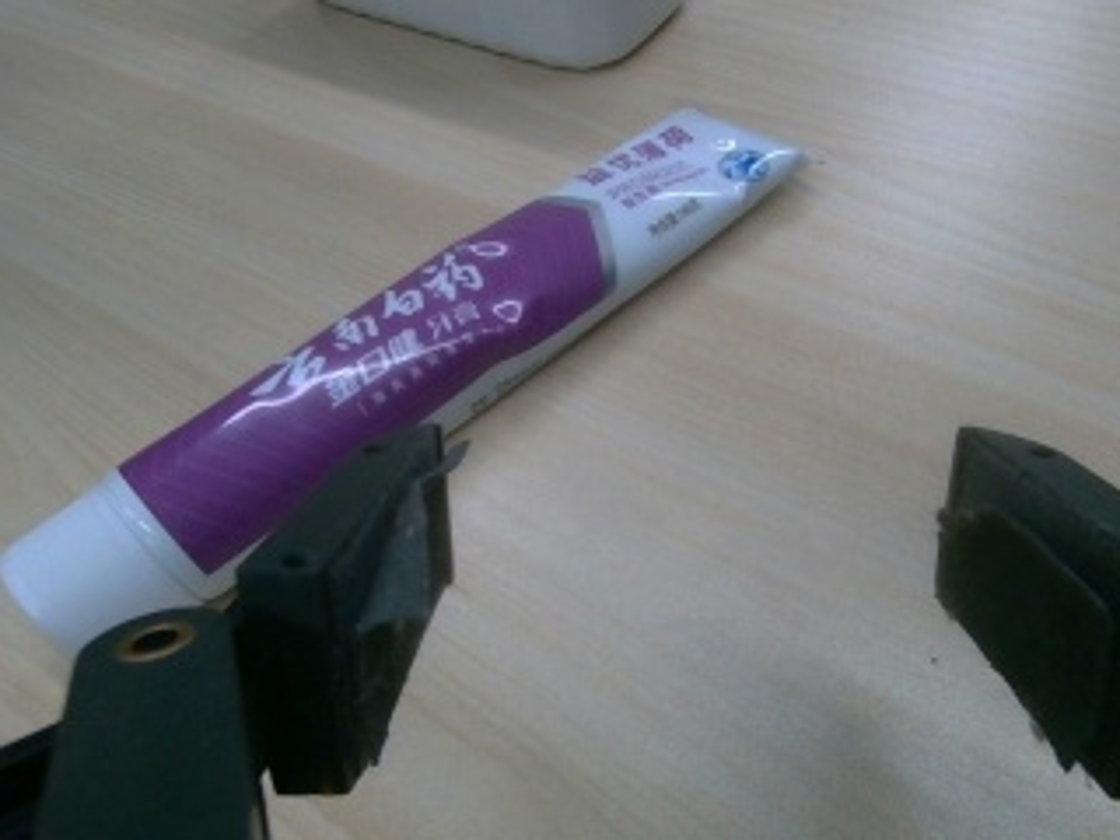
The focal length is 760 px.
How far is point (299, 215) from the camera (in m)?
0.220
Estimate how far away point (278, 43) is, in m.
0.276
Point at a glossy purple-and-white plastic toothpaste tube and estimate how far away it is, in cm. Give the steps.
Position in the image: (453, 334)
Endpoints: (37, 618), (759, 137)
Size in the image = √((759 − 37)² + (618 − 137)²) = 868 px
Physical size ≈ 18.7 cm
Depth = focal length × physical size / size in the image = 760 × 18.7 / 868 = 16.4 cm
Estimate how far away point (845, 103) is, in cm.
23.2
